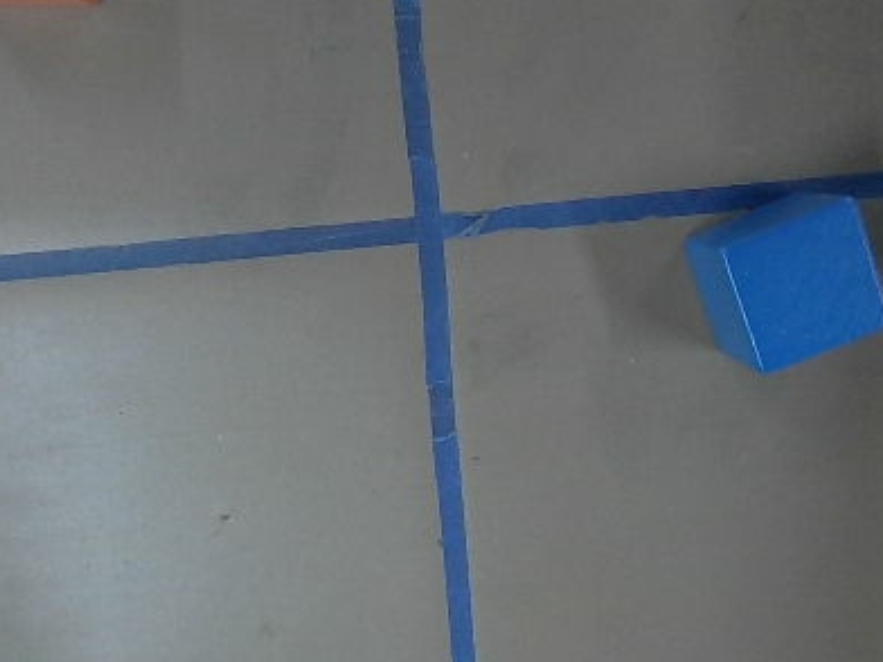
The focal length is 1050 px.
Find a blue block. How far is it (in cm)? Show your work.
Location: (791, 287)
Edge pixels: (706, 312), (870, 250)
Size in the image = √((870 - 706)² + (312 - 250)²) = 175 px
Real size ≈ 6.3 cm
Depth = focal length × real size / size in the image = 1050 × 6.3 / 175 = 37.8 cm
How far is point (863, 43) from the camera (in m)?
0.40
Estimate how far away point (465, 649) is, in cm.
45.3
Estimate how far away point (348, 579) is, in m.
0.44
